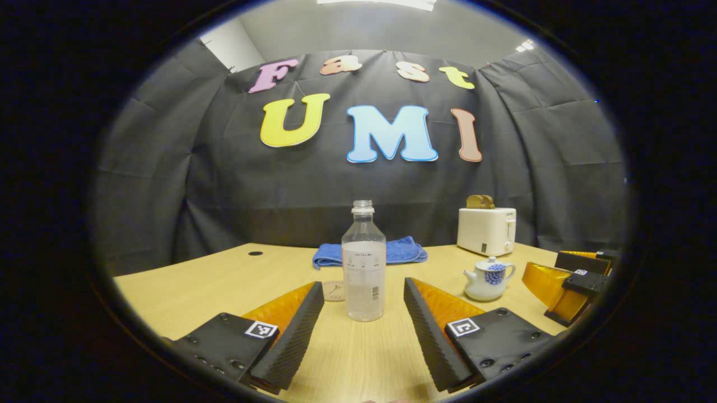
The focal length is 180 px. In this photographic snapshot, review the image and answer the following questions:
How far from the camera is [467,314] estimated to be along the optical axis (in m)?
0.074

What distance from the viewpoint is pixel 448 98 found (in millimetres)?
722

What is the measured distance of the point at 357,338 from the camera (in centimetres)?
18.9

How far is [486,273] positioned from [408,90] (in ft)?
3.070

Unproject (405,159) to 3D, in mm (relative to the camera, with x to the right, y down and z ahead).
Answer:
(194, -212, 713)

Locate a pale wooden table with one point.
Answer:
(185, 285)

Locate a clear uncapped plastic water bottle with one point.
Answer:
[363, 263]

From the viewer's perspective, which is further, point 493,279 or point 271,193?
point 271,193

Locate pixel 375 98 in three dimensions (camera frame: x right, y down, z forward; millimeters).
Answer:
(76, -573, 717)

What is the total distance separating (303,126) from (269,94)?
370 millimetres

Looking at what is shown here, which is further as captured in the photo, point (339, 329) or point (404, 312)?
point (404, 312)

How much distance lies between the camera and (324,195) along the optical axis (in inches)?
27.91

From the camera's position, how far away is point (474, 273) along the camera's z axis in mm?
252

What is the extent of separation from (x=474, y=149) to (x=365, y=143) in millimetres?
555

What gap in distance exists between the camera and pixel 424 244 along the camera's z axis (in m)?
0.717

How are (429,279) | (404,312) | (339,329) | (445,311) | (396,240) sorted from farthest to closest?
(396,240)
(429,279)
(404,312)
(339,329)
(445,311)

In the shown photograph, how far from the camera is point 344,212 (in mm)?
710

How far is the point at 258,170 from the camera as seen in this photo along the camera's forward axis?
0.704m

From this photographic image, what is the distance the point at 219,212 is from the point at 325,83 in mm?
924
